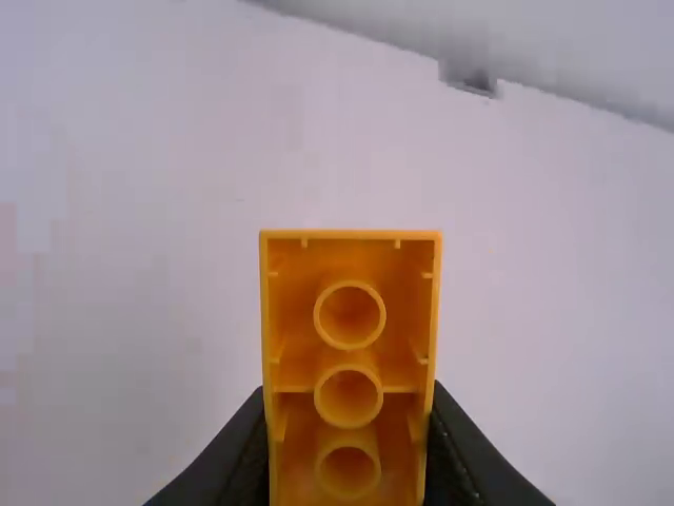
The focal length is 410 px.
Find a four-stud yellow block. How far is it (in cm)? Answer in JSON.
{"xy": [350, 295], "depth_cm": 7.8}
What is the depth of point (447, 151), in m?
0.361
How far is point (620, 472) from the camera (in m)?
0.315
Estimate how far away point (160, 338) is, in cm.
22.9
